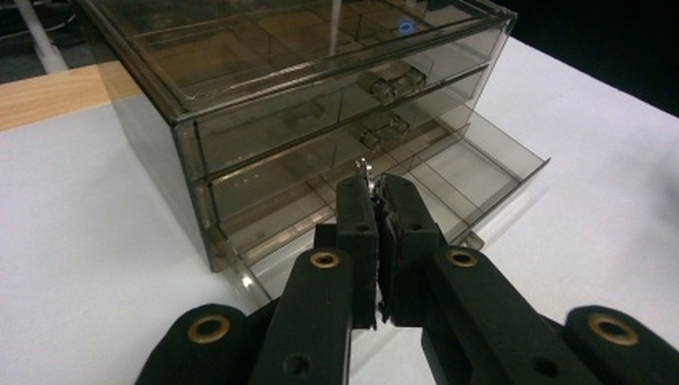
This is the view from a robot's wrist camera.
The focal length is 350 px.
Prompt: What's the depth to the surface at (20, 71)?
(A) 80 centimetres
(B) 122 centimetres
(C) 186 centimetres
Response: B

Prompt: What's the depth to the surface at (389, 63)?
(A) 18 centimetres
(B) 27 centimetres
Response: A

Prompt: What's the depth to the surface at (88, 145)?
(A) 16 centimetres
(B) 24 centimetres
(C) 11 centimetres
(D) 7 centimetres
Response: B

Prompt: What's the depth to the surface at (662, 198)?
(A) 114 centimetres
(B) 46 centimetres
(C) 29 centimetres
(D) 72 centimetres
Response: C

Prompt: What's the depth to the surface at (66, 299)?
(A) 17 centimetres
(B) 50 centimetres
(C) 25 centimetres
(D) 35 centimetres
Response: A

Prompt: What's the depth to the surface at (487, 138)?
(A) 77 centimetres
(B) 55 centimetres
(C) 28 centimetres
(D) 39 centimetres
Response: C

Prompt: Where along the depth axis is the surface at (218, 161), counting from the camera?
(A) 28 centimetres
(B) 4 centimetres
(C) 14 centimetres
(D) 7 centimetres
Response: C

Prompt: Find the real distance, not the image one, between the surface at (88, 145) and the surface at (389, 63).
(A) 22 centimetres
(B) 37 centimetres
(C) 62 centimetres
(D) 13 centimetres
Response: A

